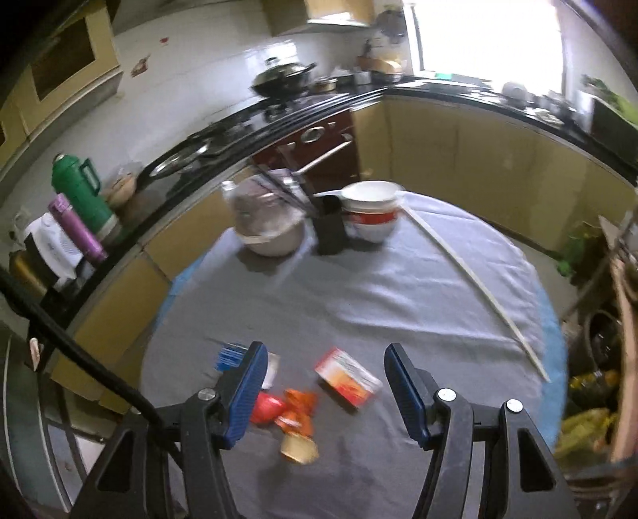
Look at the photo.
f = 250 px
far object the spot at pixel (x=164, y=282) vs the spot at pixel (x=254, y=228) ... the spot at pixel (x=164, y=282)
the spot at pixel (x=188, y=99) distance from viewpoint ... 810mm
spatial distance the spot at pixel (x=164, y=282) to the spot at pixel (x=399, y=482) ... 758mm
